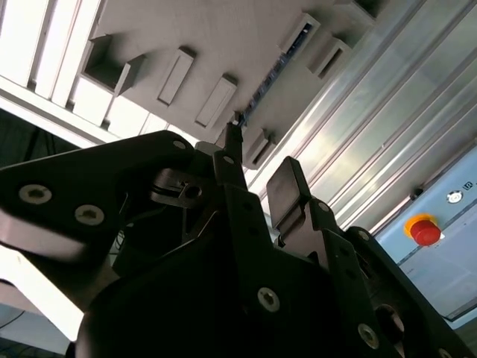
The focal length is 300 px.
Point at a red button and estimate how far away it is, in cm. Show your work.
Location: (425, 233)
Opposite edges: (416, 242), (434, 224)
Span in the image = √((434 − 416)² + (242 − 224)²) = 25 px
Real span ≈ 2.8 cm
Depth = focal length × real span / span in the image = 300 × 2.8 / 25 = 33.6 cm
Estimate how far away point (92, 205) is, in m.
0.072
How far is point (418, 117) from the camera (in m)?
0.314
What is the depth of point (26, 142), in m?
1.231
